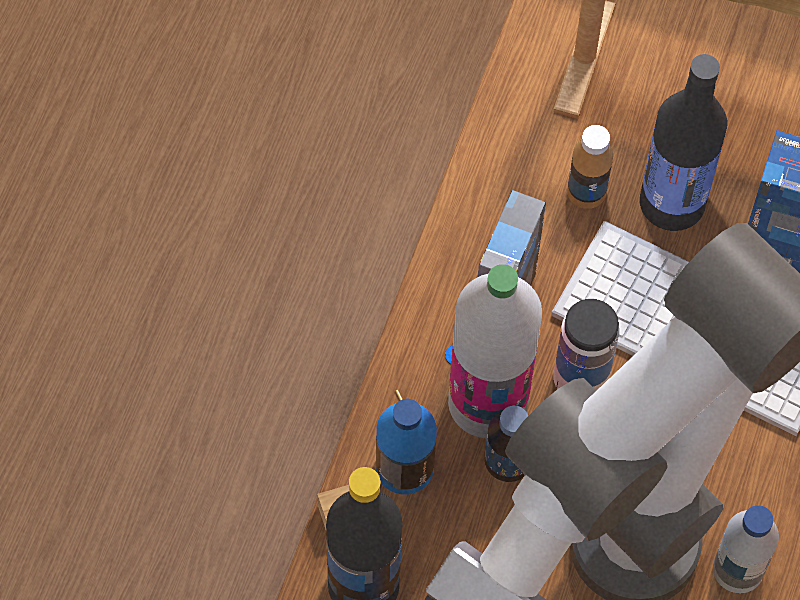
pixel <211, 270> vs pixel <578, 32> nearer: Pixel <578, 32>
camera depth of the bottle near <590, 168>: 2.8 meters
direct distance the bottle near <590, 168>–pixel <333, 42>: 1.1 meters
measured depth of pixel <322, 496>: 2.7 meters
pixel <333, 42> vs pixel <636, 359> closest: Pixel <636, 359>
depth of pixel <619, 467>: 2.4 meters
